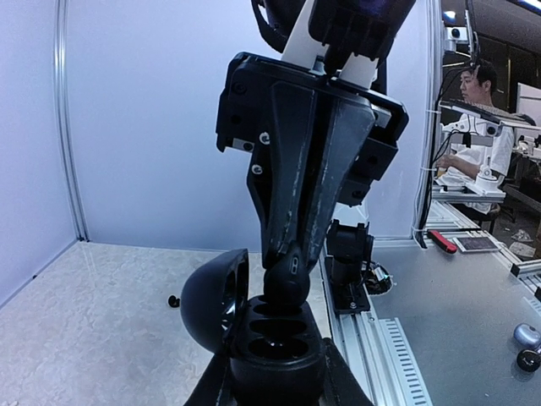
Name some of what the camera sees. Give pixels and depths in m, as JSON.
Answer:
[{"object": "black earbud", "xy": [288, 287], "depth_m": 0.095}, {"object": "black charging case", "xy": [275, 342], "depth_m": 0.072}]

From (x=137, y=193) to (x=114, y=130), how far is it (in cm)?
19.0

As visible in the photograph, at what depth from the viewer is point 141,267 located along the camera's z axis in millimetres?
664

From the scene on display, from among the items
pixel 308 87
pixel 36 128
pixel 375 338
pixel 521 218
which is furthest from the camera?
pixel 521 218

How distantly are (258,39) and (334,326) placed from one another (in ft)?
2.128

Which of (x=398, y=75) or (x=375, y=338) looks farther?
(x=398, y=75)

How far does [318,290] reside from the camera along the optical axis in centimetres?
59.5

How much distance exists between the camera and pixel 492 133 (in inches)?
26.35

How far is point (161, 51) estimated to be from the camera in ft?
2.168

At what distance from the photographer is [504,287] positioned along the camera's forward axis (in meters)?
0.532

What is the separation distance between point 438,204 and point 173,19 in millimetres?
1106

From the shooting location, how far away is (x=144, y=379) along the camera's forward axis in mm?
366

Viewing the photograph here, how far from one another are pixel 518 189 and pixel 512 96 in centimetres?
159.7

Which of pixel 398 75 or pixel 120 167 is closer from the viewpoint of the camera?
pixel 398 75

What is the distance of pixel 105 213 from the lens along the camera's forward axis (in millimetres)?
820

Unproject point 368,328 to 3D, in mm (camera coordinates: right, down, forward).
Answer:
(170, 218, 472)

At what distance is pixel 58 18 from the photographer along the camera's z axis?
0.596 m

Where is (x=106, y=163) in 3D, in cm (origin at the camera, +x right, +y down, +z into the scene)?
(-47.3, -11.5, 76.6)
